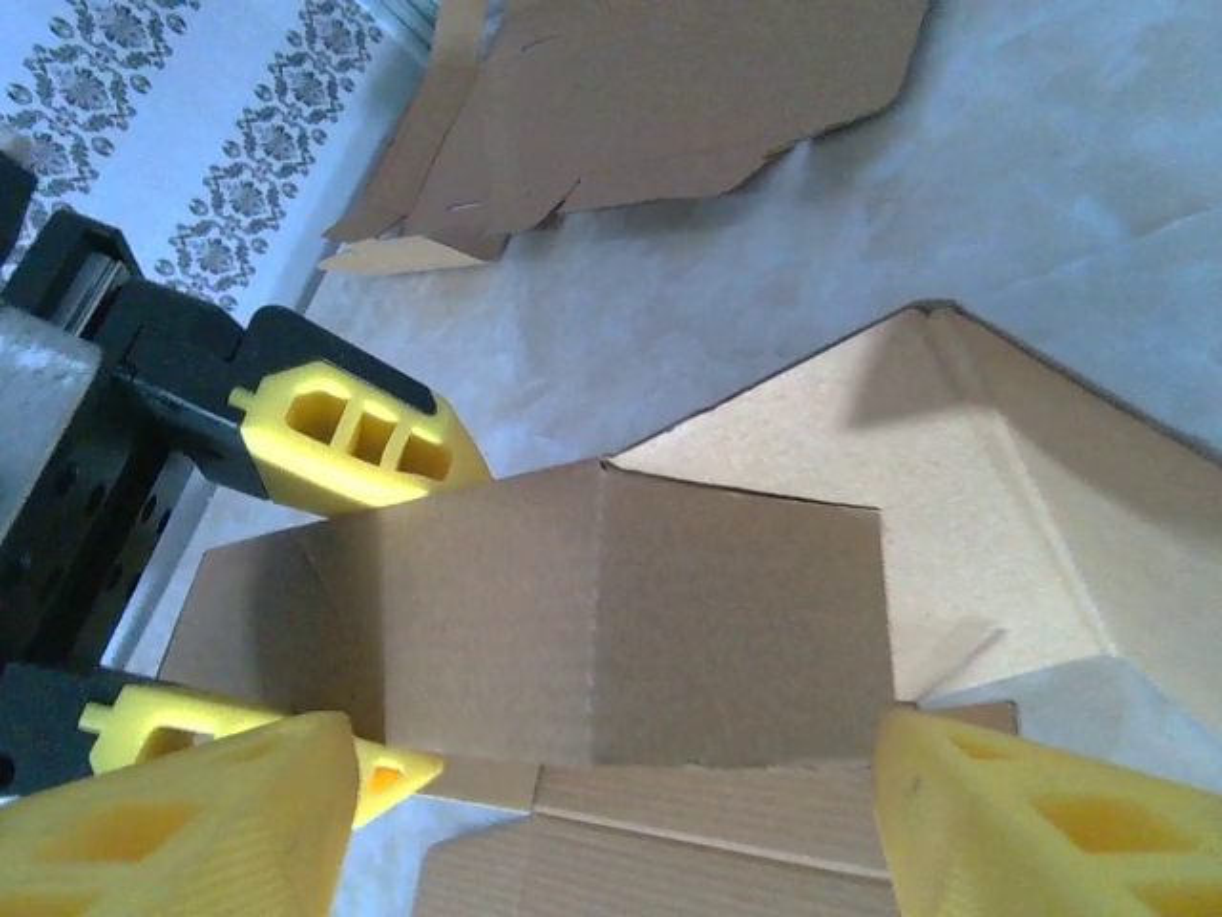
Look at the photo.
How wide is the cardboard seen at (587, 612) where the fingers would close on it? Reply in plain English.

A grasp on the cardboard seen at (587, 612) requires a jaw opening of about 1.9 in.

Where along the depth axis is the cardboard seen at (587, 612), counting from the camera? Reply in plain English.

The distance from the camera to the cardboard seen at (587, 612) is 4.6 in.

